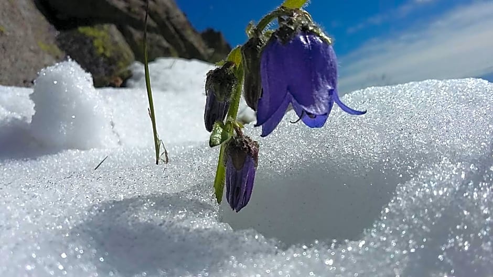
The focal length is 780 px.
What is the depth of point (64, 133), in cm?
37.1
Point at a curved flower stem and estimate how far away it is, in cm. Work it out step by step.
Position in the image: (233, 120)
Edges: (218, 202), (240, 62)
Apparent size = √((240 - 218)² + (202 - 62)²) = 142 px
Real size ≈ 5.1 cm
Depth = focal length × real size / apparent size = 780 × 5.1 / 142 = 28.0 cm
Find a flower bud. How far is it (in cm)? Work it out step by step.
Position in the image: (240, 170)
Edges: (237, 211), (243, 135)
Apparent size = √((243 - 237)² + (211 - 135)²) = 76 px
Real size ≈ 2.6 cm
Depth = focal length × real size / apparent size = 780 × 2.6 / 76 = 26.7 cm
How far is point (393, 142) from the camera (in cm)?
28.6
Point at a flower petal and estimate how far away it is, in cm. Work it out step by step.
Position in the image: (271, 81)
Edges: (265, 121), (276, 39)
Apparent size = √((276 - 265)² + (121 - 39)²) = 83 px
Real size ≈ 2.7 cm
Depth = focal length × real size / apparent size = 780 × 2.7 / 83 = 25.4 cm
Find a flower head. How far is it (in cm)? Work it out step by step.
Position in the image: (298, 77)
Edges: (300, 119), (303, 19)
Apparent size = √((303 - 300)² + (119 - 19)²) = 100 px
Real size ≈ 3.2 cm
Depth = focal length × real size / apparent size = 780 × 3.2 / 100 = 25.0 cm
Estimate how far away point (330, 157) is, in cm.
28.6
